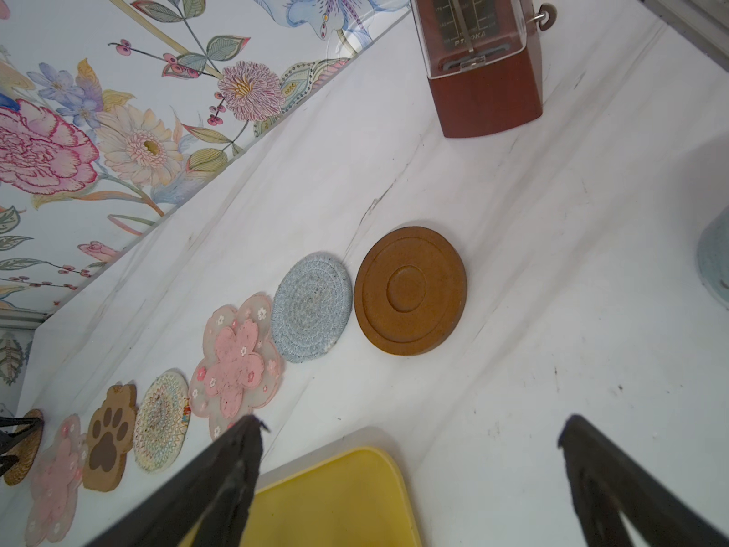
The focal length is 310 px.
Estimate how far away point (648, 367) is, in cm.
19.2
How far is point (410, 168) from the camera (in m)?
0.32
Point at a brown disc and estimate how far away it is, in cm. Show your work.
Location: (412, 286)
Opposite edges: (384, 351), (435, 232)
Apparent size = √((435 - 384)² + (351 - 232)²) = 129 px
Real size ≈ 10.7 cm
Depth = focal length · real size / apparent size = 310 · 10.7 / 129 = 25.7 cm
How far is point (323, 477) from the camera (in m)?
0.26
